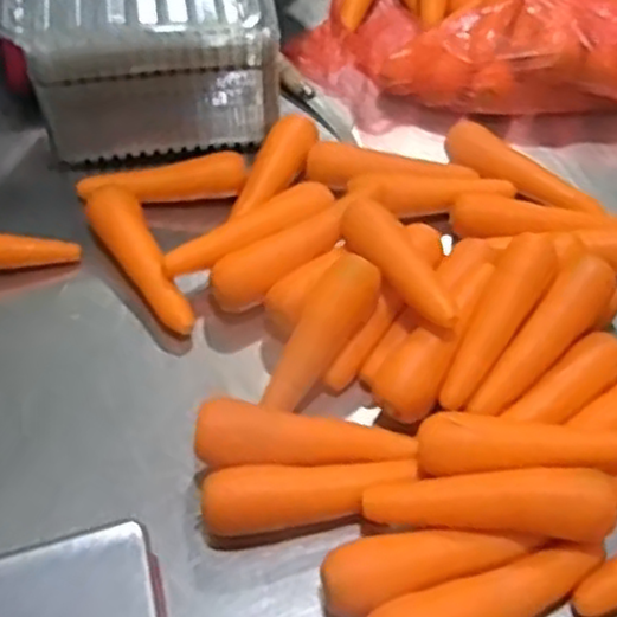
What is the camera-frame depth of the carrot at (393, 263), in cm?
73.0
